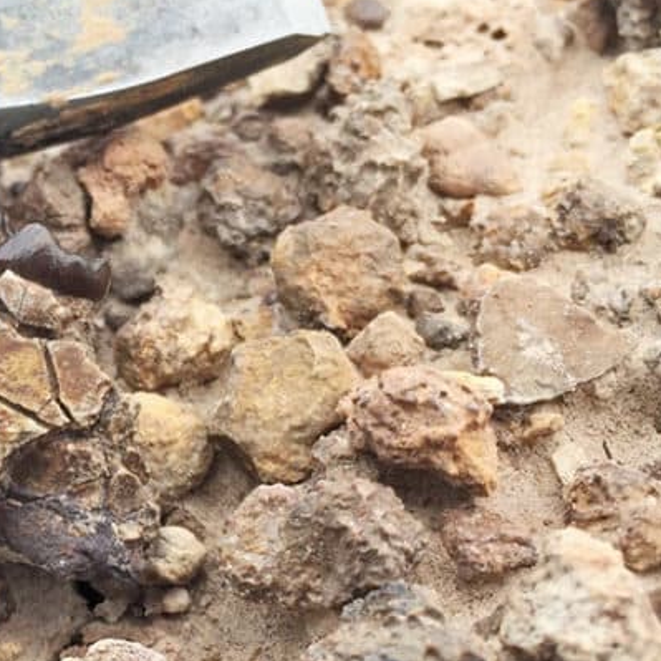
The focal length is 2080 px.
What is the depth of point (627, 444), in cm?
28.7
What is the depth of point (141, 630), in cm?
28.7
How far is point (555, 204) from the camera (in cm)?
30.8
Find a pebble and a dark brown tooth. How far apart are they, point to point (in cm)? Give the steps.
Pebble: pixel (320, 540), depth ≈ 27.4 cm
Dark brown tooth: pixel (50, 264), depth ≈ 28.8 cm
Offset across the image ≈ 5.2 cm
Depth offset = 28.8 − 27.4 = 1.4 cm
Straight-line distance = √(offset across the image² + depth offset²) = √(5.2² + 1.4²) = 5.4 cm
